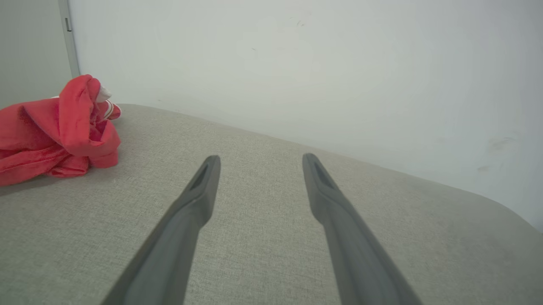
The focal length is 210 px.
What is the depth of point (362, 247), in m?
0.059
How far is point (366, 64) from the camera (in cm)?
56.0
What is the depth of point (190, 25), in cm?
55.5
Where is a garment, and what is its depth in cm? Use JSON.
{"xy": [59, 131], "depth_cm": 21.3}
